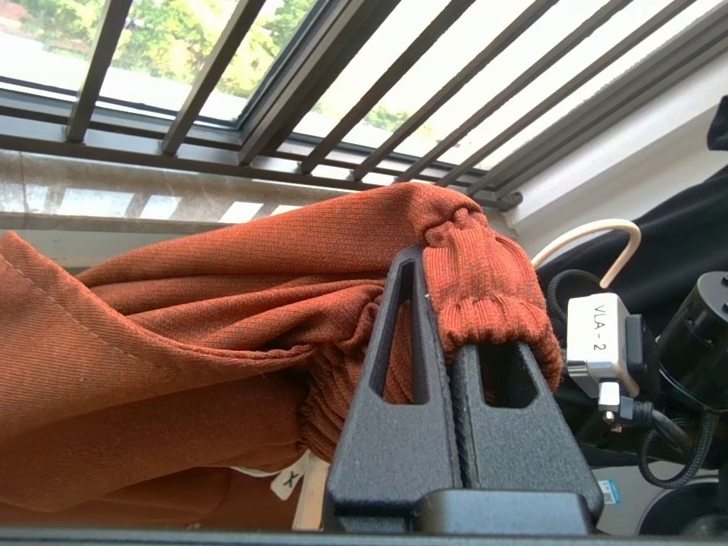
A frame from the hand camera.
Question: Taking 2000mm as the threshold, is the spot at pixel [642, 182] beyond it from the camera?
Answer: no

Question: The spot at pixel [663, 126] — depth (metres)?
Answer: 1.185m

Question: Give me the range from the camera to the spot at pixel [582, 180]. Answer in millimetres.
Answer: 1350mm

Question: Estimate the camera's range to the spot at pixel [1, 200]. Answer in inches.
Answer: 27.3in

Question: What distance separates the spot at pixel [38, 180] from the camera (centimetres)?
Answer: 73.2cm

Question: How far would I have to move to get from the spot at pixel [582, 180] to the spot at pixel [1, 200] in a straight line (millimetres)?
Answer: 1297mm

